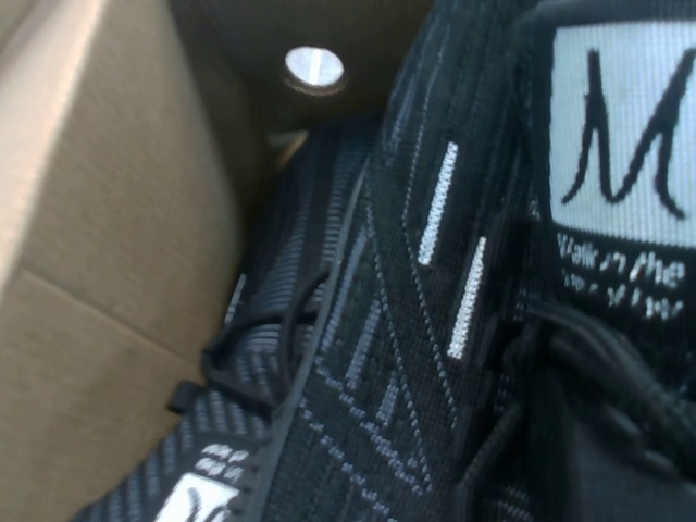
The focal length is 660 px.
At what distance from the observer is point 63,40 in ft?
0.72

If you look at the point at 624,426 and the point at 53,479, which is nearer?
the point at 624,426

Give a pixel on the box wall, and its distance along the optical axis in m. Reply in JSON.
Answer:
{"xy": [99, 218], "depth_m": 0.214}

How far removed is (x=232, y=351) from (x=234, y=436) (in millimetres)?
45

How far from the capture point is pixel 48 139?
0.647ft

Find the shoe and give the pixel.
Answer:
[435,273]

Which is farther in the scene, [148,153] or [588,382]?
[148,153]

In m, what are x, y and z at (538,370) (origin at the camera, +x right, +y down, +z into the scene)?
(0.033, 0.016, 0.111)

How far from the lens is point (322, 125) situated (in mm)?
279

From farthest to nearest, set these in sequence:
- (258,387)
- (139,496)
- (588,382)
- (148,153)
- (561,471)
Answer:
(148,153) > (258,387) > (139,496) > (588,382) > (561,471)

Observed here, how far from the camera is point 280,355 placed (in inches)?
7.90

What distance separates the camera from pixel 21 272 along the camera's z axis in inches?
7.25

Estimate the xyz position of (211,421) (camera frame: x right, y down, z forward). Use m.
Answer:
(-0.036, 0.040, 0.181)

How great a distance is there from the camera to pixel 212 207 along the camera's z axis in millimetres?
282

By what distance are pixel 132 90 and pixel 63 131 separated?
38 mm

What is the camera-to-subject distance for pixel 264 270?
0.24 metres

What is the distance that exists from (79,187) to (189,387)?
0.07 m

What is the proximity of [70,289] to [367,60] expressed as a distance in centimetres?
14.3

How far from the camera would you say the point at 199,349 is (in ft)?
0.89
